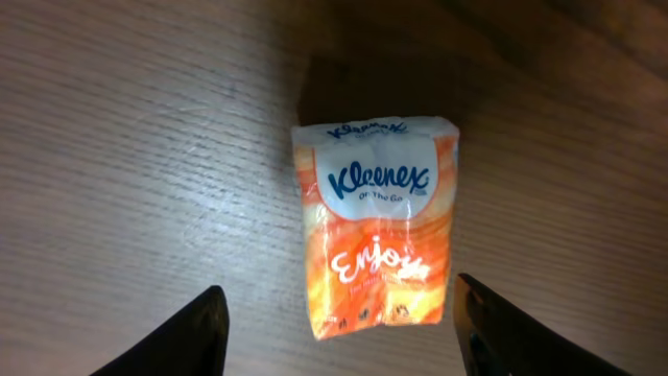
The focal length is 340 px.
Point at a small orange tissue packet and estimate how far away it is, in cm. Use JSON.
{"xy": [377, 163], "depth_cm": 9.5}
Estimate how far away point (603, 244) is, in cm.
15.0
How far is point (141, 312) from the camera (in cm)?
15.2
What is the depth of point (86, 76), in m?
0.110
